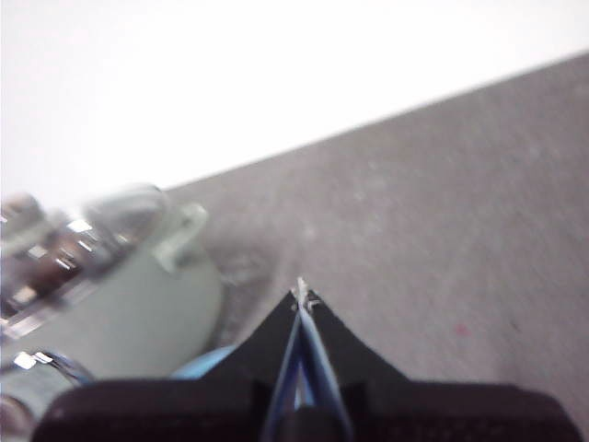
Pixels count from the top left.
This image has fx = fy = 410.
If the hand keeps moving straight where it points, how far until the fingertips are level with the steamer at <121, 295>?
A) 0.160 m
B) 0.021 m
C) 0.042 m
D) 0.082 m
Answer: A) 0.160 m
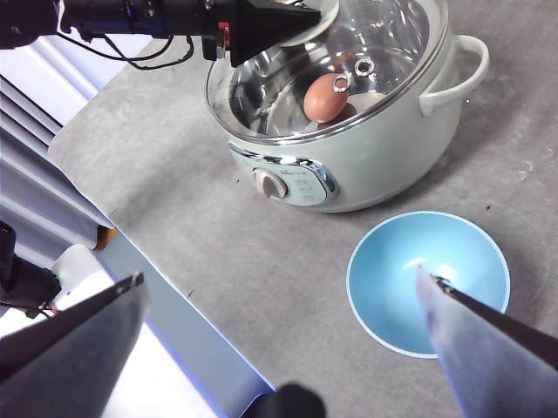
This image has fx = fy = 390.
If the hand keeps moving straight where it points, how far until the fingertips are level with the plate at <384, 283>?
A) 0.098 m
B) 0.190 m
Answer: B) 0.190 m
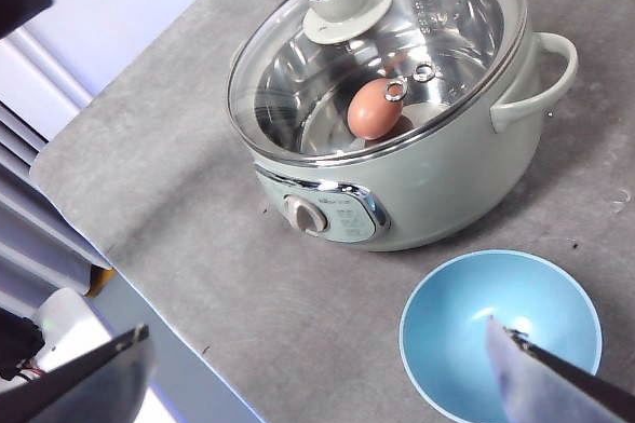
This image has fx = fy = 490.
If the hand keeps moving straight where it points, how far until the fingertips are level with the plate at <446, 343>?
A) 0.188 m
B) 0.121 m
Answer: A) 0.188 m
